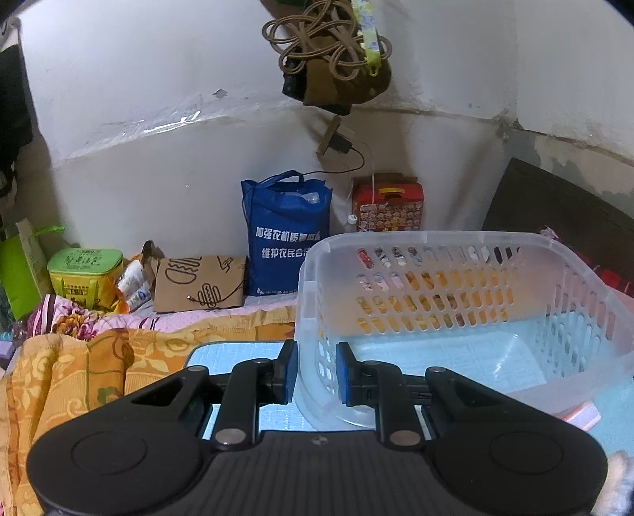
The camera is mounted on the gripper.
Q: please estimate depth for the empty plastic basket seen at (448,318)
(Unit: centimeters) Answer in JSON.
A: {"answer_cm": 29.4}
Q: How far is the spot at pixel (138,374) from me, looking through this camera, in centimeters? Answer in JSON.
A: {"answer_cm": 58.4}
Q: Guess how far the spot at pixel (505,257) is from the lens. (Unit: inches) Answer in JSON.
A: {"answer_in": 10.3}
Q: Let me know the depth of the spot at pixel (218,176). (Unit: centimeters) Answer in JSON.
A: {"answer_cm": 83.0}
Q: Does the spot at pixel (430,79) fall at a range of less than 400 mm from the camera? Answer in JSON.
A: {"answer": false}
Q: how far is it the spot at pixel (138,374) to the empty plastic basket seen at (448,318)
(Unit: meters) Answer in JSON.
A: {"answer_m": 0.659}
